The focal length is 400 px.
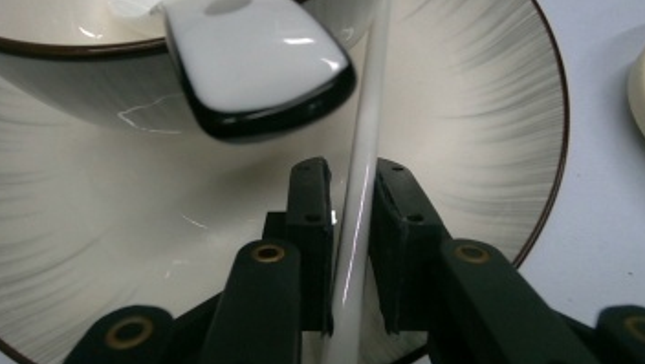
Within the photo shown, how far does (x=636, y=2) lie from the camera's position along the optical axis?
0.162 metres

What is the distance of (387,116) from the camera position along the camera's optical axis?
0.134 m

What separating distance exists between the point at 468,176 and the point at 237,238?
0.231 feet

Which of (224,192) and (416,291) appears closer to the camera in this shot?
(416,291)

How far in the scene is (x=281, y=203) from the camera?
12.3 centimetres

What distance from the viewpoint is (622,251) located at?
4.84 inches

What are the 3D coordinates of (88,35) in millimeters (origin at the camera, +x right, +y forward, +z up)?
(-69, 112, 43)

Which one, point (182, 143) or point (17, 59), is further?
point (182, 143)

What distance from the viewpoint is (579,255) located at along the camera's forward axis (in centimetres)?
12.2

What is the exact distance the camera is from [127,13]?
0.118 meters

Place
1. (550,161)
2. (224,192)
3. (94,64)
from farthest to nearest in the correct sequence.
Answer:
(224,192)
(550,161)
(94,64)

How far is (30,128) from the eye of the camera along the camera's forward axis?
12.6 centimetres

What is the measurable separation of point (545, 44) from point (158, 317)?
0.123 metres

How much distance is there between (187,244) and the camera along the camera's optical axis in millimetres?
117

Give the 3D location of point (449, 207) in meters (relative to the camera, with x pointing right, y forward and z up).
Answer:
(0.036, 0.115, -0.007)

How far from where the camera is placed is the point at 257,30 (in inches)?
1.78

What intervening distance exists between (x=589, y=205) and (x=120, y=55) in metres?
0.137

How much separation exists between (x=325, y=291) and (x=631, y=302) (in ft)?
0.322

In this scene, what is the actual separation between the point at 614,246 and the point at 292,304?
0.372ft

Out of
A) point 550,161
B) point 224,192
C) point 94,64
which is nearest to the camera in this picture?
point 94,64

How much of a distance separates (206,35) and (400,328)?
0.061 meters

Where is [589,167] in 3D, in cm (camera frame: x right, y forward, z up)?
(8.8, 13.4, 0.5)

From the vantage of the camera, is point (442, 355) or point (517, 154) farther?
point (517, 154)
